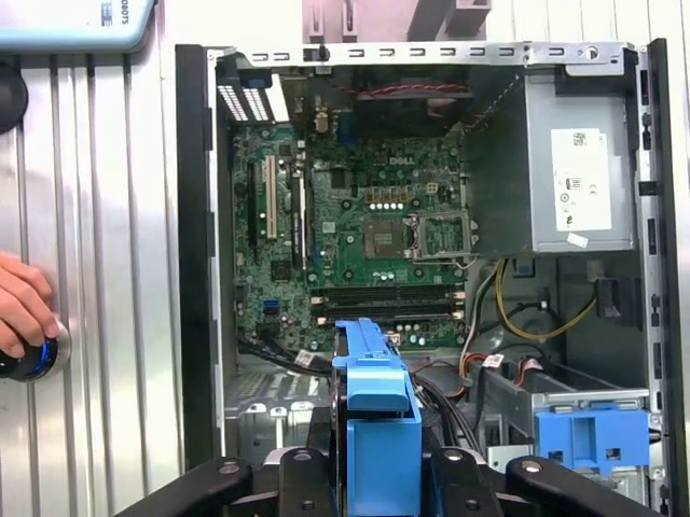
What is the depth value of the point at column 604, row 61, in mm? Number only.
312
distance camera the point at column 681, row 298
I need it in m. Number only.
0.308
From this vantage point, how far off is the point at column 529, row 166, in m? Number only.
0.321
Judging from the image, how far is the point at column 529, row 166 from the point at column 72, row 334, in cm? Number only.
48.4
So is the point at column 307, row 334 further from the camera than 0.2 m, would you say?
Yes.
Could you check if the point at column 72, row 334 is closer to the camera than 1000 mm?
Yes.
